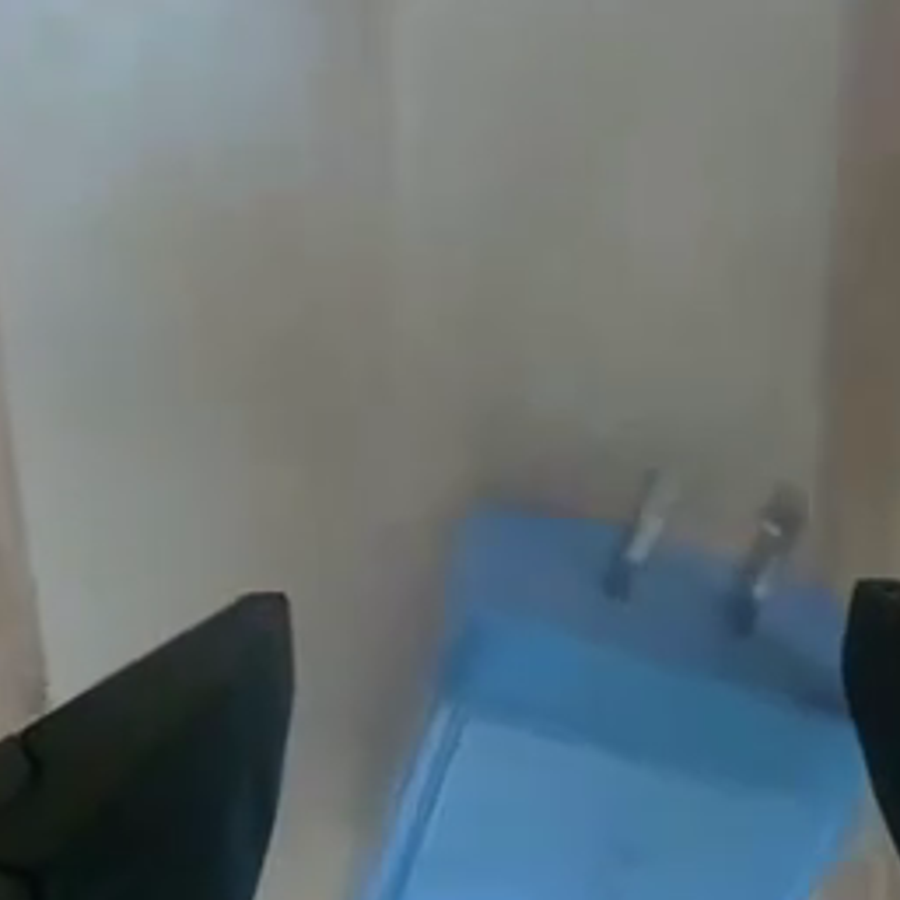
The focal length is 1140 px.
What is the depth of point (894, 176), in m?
0.116
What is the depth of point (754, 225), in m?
0.119
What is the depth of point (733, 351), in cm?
12.3
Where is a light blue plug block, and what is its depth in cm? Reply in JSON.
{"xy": [597, 821], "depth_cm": 11.1}
